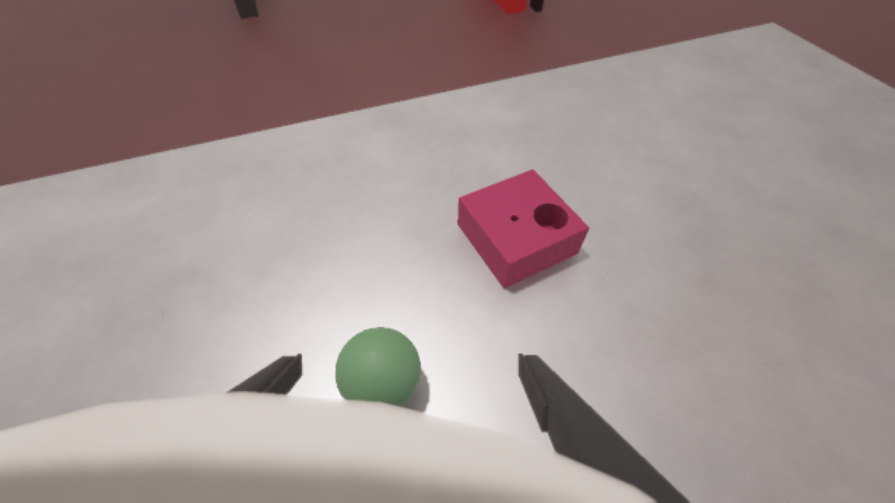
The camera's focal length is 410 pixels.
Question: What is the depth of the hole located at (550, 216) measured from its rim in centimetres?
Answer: 2.1 cm

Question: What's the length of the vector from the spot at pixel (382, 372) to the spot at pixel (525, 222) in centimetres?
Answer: 12.8 cm

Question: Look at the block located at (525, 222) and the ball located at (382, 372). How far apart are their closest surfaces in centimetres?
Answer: 7.2 cm

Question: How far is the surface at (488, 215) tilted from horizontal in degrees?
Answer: 0°

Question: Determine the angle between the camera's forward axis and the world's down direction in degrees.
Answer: 37°

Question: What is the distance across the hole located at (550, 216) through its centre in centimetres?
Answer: 2.2 cm

